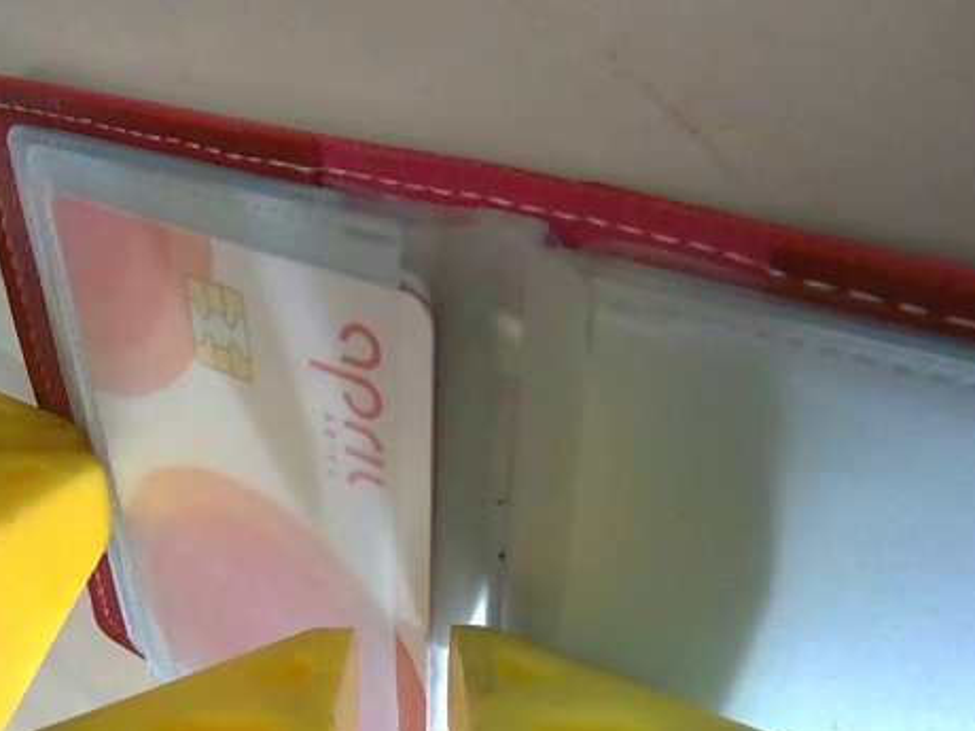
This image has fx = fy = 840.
In the wrist camera's image, what's the vertical gap between the card holder at <742, 465> and the gripper's pointing direction?
34 millimeters up

how far is the card holder at <742, 465> off the gripper centerline, left or right?
28 millimeters to the right

